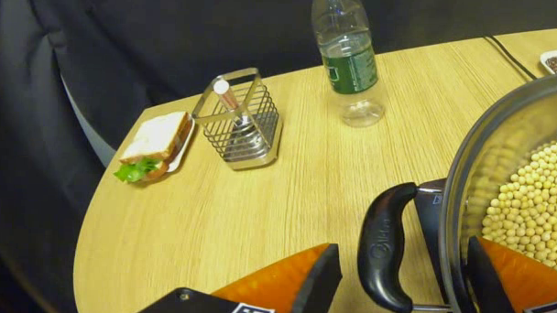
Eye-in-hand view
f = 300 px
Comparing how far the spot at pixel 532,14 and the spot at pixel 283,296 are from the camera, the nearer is the spot at pixel 283,296.
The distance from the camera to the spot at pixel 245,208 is 33 cm.
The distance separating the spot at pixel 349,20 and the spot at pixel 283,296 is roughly 25 cm.
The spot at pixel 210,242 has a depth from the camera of 31 cm.
